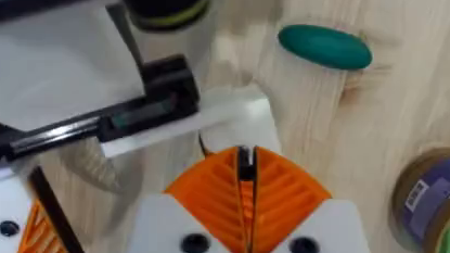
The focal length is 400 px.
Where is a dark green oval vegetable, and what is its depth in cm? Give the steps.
Pixel: (325, 46)
Edge pixels: (278, 32), (371, 60)
Size in the image = √((371 - 278)² + (60 - 32)²) = 97 px
Actual size ≈ 8.9 cm
Depth = focal length × actual size / size in the image = 400 × 8.9 / 97 = 36.7 cm
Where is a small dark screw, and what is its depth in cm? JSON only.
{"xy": [304, 248], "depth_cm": 12.7}
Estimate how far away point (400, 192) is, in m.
0.437
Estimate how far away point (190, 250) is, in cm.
12.2
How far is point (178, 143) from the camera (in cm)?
39.5
